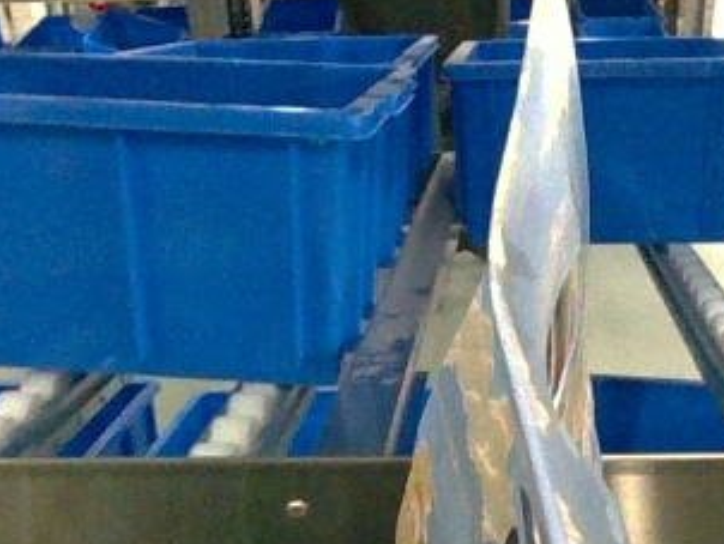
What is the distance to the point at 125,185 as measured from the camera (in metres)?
0.59

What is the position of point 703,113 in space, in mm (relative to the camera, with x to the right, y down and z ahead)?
(295, -137, 823)

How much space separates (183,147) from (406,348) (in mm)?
177

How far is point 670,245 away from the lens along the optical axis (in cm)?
92.0

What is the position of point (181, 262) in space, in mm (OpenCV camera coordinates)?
(-108, -4, 605)

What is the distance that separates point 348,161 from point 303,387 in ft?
0.46

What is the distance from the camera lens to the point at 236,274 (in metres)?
0.60

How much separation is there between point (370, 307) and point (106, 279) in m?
0.17

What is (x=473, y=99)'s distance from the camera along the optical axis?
86.4cm

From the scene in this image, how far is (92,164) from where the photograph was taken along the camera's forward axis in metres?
0.59

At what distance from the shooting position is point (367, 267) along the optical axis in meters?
0.67

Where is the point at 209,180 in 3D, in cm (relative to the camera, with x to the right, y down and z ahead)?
(-8.7, -5.1, 58.3)

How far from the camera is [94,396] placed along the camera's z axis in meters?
0.67

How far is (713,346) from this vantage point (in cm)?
69.7

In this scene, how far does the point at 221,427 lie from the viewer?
21.95 inches
